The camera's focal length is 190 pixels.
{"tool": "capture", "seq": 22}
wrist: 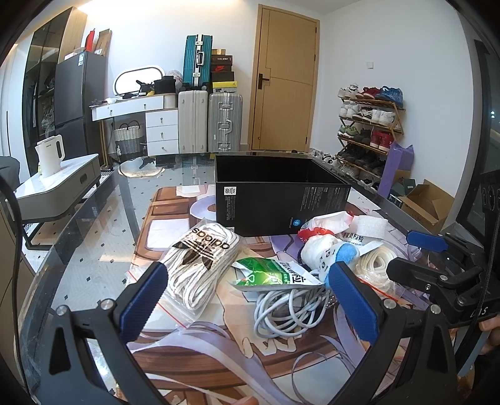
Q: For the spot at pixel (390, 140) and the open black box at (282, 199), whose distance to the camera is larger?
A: the spot at pixel (390, 140)
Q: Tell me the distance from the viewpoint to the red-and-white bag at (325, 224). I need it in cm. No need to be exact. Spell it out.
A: twenty centimetres
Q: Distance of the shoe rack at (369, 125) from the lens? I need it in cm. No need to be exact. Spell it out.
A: one hundred thirty-five centimetres
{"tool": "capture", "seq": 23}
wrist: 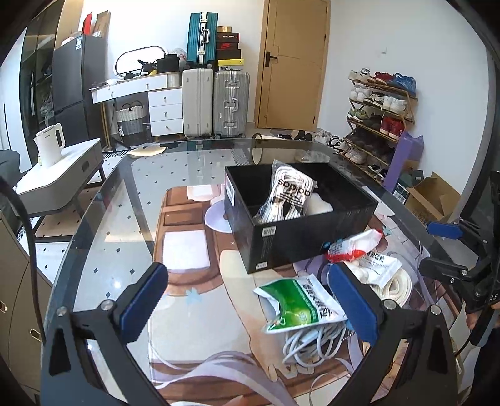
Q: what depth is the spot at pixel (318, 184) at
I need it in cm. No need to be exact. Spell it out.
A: thirty-one centimetres
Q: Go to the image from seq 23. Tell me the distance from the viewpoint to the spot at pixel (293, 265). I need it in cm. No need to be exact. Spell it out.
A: twenty-two centimetres
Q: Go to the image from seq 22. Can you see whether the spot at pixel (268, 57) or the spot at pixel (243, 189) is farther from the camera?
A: the spot at pixel (268, 57)
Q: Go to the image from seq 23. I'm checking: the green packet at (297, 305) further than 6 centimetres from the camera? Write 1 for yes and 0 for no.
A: 1
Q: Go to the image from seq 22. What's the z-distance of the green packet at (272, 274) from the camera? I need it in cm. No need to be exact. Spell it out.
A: fourteen centimetres
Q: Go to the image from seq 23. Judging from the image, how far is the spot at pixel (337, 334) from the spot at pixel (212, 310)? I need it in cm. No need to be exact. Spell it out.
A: twelve centimetres
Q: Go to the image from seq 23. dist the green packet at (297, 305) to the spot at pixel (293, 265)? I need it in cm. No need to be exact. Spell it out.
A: eight centimetres
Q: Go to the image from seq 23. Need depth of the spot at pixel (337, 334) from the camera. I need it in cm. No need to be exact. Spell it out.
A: thirteen centimetres
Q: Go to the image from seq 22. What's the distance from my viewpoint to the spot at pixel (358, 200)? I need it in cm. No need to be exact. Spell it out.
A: thirty-seven centimetres
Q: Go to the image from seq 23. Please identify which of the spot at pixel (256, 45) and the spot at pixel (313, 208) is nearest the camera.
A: the spot at pixel (313, 208)
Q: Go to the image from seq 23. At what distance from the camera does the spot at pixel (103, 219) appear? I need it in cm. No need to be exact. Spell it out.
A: twenty-six centimetres
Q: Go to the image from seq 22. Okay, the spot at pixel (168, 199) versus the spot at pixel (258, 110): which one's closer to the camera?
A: the spot at pixel (168, 199)
